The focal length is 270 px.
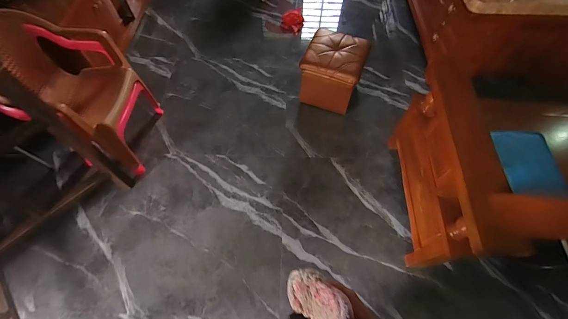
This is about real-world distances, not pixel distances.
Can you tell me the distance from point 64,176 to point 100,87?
0.615 metres

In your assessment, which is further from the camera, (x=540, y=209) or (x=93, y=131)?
(x=93, y=131)

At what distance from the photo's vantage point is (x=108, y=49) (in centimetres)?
134.7

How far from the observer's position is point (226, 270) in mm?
1248

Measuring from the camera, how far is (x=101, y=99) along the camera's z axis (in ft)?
4.340

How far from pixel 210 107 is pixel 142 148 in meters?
0.480

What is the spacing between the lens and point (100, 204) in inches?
55.63

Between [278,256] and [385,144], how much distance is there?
0.880 meters

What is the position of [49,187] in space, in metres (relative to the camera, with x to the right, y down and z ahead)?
(-1.364, 0.160, 1.561)

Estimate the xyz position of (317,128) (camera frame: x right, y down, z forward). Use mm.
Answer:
(218, -197, 1725)

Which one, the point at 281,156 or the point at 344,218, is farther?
the point at 281,156

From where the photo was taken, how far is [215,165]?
153.4 centimetres

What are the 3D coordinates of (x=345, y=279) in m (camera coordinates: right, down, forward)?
(0.280, 0.546, 1.227)

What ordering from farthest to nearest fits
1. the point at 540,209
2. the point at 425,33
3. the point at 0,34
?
the point at 425,33
the point at 0,34
the point at 540,209

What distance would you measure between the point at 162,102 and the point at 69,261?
101.4 cm

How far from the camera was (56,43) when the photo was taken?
4.311 ft

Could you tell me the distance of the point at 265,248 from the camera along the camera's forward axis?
1299 millimetres

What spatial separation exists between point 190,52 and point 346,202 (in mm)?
1628

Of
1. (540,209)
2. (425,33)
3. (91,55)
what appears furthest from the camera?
(425,33)

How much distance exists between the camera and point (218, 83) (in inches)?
73.10

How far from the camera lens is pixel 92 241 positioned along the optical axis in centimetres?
133.4

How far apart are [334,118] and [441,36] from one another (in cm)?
94.8

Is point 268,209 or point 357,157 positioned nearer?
point 268,209
